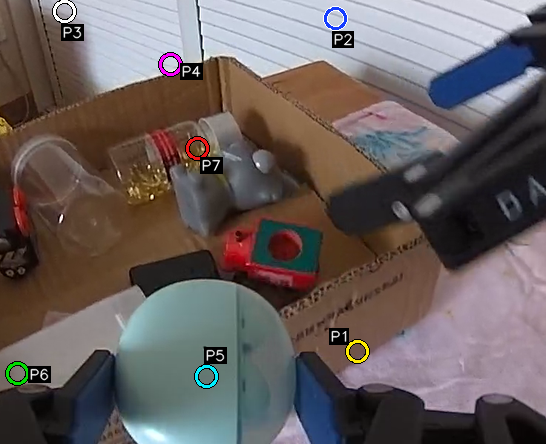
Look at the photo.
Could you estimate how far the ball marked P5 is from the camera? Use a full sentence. The distance from the camera to the ball marked P5 comes out to 12.9 centimeters.
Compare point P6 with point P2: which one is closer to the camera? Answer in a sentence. In the comparison between point P6 and point P2, the closer to the camera is point P6.
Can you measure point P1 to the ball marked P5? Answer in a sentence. As the crow flies, point P1 to the ball marked P5 is 17.1 centimeters.
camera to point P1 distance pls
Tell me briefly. Point P1 is at a depth of 28.5 centimeters.
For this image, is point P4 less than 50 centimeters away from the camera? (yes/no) No
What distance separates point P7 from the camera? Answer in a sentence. Along the camera's viewing axis, point P7 is 36.2 centimeters out.
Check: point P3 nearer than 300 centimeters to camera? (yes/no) Yes
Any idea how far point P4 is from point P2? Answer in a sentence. Point P2 lies at a distance from point P4 of about 46.2 centimeters.
